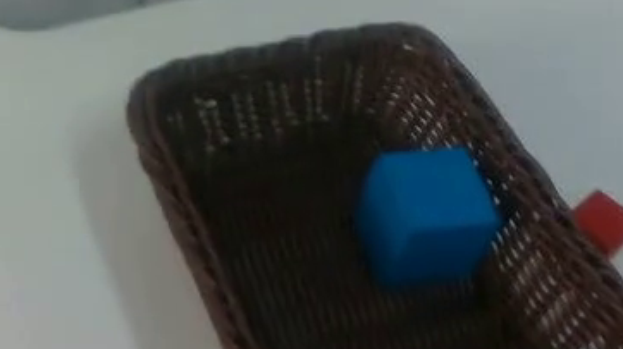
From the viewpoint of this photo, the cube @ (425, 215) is 51.5 centimeters away.
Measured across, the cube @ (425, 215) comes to 7.7 centimeters.
